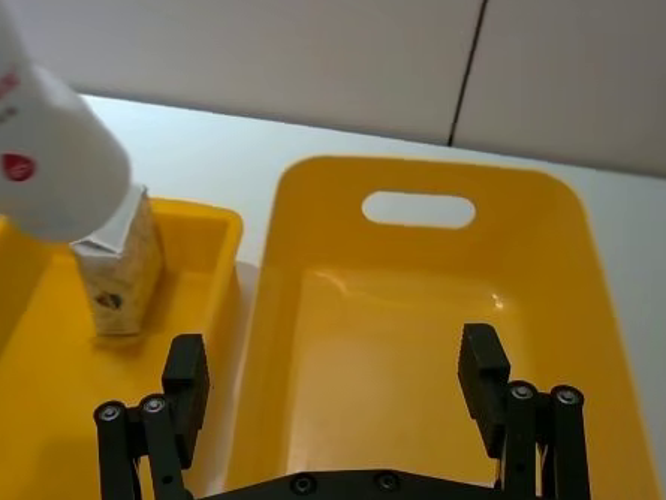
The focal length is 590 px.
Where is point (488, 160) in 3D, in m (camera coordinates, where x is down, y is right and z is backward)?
(-0.089, 0.157, -0.608)

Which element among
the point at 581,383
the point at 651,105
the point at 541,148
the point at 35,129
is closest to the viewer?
the point at 35,129

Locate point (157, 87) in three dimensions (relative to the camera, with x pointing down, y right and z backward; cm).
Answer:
(-16.9, -18.2, -61.6)

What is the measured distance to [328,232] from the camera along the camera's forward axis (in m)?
0.46

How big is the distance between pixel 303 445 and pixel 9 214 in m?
0.27

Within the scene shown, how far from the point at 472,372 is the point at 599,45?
0.42 metres

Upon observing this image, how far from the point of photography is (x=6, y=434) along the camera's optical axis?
387 mm

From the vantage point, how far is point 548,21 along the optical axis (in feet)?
1.60

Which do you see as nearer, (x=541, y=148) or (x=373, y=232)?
(x=373, y=232)

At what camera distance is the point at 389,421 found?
417mm

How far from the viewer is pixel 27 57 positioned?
0.525 feet

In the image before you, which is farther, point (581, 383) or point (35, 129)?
point (581, 383)

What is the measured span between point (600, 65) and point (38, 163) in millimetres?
477

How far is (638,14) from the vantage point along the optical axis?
0.47 metres

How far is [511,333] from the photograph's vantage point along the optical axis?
472 millimetres

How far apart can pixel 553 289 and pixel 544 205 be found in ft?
0.20

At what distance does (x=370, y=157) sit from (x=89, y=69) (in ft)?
1.20

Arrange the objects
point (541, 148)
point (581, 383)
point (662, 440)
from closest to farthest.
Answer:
1. point (581, 383)
2. point (662, 440)
3. point (541, 148)

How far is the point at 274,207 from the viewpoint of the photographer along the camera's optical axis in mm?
388

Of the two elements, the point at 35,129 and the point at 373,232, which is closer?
the point at 35,129

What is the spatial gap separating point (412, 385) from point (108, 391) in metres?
0.22

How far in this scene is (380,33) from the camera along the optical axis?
526 millimetres

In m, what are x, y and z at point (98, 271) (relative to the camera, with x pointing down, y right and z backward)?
(0.014, -0.151, -0.371)
